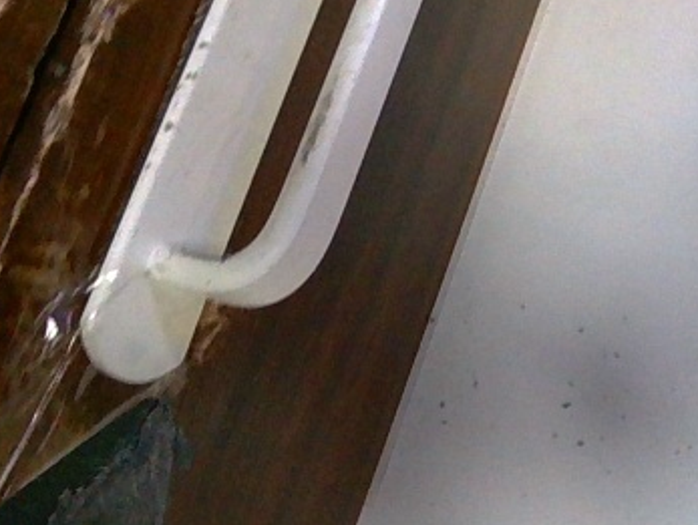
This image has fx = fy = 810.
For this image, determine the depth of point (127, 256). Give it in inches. 6.3 inches
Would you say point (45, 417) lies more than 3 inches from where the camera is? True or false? true
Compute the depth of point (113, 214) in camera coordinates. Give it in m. 0.156 meters
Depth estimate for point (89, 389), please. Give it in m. 0.162 meters
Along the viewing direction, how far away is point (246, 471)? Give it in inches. 8.8 inches
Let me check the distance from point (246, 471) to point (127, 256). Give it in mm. 88 millimeters
